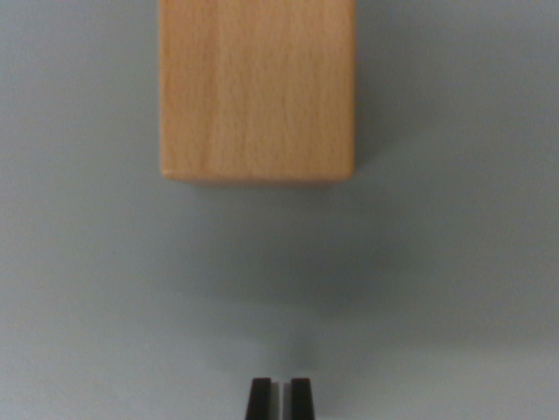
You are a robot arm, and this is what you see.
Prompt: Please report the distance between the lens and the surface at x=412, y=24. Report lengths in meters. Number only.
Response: 0.164

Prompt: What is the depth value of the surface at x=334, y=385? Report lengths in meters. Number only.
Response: 0.165

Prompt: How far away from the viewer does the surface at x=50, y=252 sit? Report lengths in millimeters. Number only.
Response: 163

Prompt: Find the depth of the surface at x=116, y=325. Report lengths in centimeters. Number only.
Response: 16.4

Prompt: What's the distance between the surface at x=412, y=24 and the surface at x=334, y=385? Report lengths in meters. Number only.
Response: 0.113

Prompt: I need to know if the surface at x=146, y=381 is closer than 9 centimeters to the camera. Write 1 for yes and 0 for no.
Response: 0

